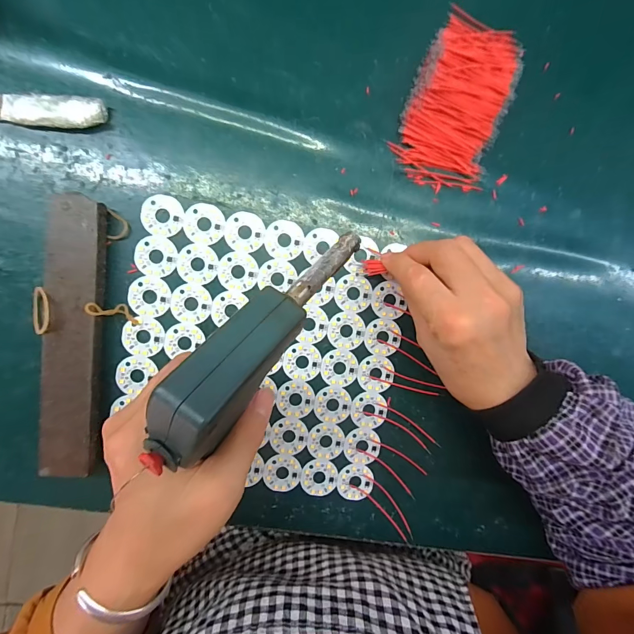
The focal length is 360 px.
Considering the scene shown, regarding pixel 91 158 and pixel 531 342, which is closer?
pixel 91 158

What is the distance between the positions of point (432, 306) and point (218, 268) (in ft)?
0.528

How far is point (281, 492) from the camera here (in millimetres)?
298

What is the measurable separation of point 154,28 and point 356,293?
0.246 meters

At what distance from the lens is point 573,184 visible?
0.306 m

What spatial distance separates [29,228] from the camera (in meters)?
0.265

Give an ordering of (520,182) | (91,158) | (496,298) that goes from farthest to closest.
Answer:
(520,182) > (91,158) > (496,298)

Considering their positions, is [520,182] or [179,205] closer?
[179,205]

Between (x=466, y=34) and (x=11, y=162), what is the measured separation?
0.355m

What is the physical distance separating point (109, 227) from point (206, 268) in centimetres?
7.6

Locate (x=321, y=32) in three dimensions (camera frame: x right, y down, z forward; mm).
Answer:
(3, -217, 277)

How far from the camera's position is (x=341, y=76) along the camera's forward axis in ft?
0.921

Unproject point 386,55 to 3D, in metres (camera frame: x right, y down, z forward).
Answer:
(0.054, -0.204, 0.282)

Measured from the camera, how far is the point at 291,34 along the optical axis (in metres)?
0.275

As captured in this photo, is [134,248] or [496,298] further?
[134,248]

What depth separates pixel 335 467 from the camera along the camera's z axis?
30.0 centimetres

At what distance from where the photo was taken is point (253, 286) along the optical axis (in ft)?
0.930

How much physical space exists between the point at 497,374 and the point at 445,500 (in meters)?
0.145

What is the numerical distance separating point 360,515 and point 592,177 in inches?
13.76

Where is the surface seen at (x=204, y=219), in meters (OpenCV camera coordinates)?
(-0.086, -0.074, 0.277)

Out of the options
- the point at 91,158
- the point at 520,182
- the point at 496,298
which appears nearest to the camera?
the point at 496,298

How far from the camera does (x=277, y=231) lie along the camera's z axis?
0.283 m

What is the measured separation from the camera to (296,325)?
0.592ft
